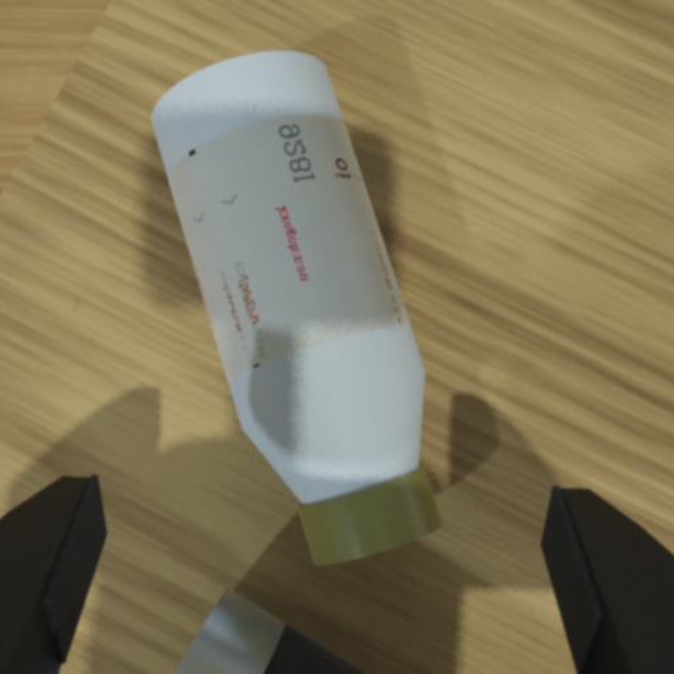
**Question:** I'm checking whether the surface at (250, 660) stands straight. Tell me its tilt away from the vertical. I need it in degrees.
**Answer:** 40 degrees

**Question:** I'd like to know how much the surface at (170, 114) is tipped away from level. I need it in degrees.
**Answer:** 48 degrees

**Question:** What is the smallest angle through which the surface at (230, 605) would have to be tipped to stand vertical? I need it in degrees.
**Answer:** 14 degrees

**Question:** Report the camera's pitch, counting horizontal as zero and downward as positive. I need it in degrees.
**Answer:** 83 degrees

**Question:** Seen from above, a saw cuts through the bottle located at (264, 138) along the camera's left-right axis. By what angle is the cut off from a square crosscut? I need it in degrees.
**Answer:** 22 degrees

